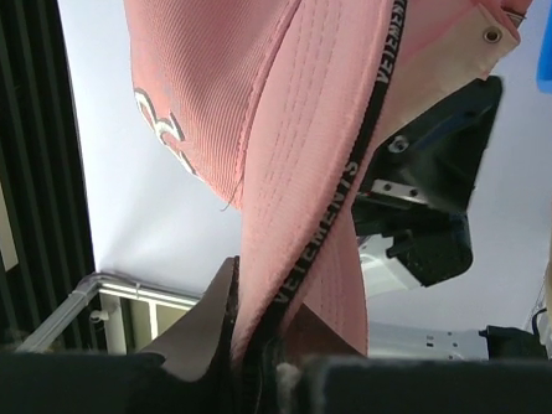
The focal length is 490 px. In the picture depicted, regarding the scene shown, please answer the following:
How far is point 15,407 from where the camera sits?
0.032 metres

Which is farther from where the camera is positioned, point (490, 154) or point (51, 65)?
point (51, 65)

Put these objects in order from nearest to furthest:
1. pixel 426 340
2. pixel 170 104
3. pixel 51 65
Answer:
1. pixel 170 104
2. pixel 426 340
3. pixel 51 65

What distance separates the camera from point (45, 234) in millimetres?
2652

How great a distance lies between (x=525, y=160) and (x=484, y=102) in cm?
52.0

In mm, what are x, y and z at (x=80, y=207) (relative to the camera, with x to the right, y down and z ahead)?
(-1178, 3, 2864)

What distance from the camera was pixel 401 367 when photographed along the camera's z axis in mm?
35

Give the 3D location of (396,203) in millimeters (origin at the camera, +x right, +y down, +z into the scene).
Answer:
(95, -3, 388)

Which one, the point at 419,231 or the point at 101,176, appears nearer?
the point at 419,231

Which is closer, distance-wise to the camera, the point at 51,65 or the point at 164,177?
the point at 164,177

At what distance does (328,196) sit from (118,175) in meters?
0.989

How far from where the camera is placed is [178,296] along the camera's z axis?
108.3 centimetres

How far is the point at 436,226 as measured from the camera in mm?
459

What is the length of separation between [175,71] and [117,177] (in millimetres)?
913

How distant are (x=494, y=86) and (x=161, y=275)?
0.900 meters

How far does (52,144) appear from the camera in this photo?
2620 mm

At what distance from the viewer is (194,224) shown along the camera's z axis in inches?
39.98

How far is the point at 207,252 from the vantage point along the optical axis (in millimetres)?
1036

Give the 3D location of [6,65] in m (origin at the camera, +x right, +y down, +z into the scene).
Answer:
(-1.261, -0.666, 2.196)

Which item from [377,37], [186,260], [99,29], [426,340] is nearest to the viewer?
[377,37]

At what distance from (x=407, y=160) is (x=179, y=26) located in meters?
0.241

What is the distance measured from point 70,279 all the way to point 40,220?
18.22 inches

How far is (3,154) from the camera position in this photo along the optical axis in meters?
2.302
